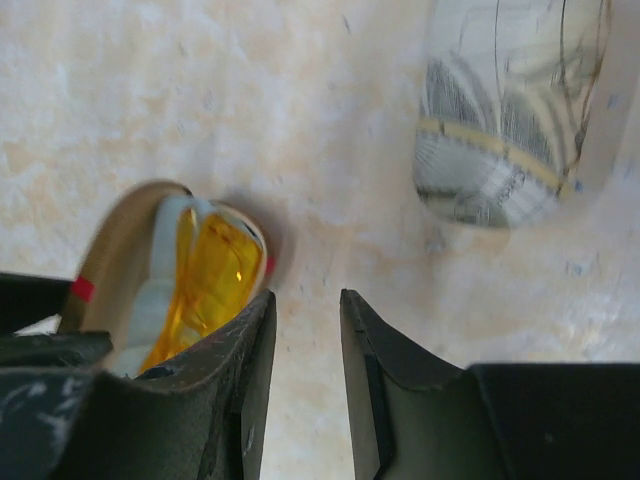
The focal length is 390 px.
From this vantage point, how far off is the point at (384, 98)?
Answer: Maybe 19.1 centimeters.
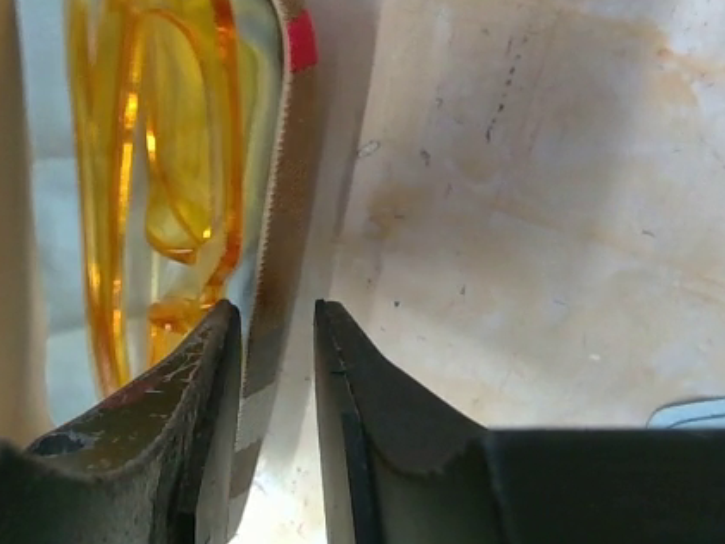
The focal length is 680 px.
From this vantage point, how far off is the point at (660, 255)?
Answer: Maybe 13.2 centimeters.
